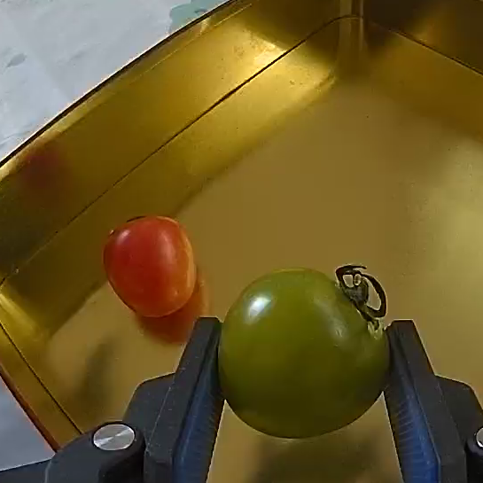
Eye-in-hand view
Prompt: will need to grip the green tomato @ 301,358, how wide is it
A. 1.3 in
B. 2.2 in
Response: A

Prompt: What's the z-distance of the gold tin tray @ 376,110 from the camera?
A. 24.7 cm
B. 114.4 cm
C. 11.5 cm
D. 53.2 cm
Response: A

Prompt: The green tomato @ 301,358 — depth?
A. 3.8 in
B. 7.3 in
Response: A

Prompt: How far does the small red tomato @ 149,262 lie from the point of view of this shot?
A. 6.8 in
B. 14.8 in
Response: A

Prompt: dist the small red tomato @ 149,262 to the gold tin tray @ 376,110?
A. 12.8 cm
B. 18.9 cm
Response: A

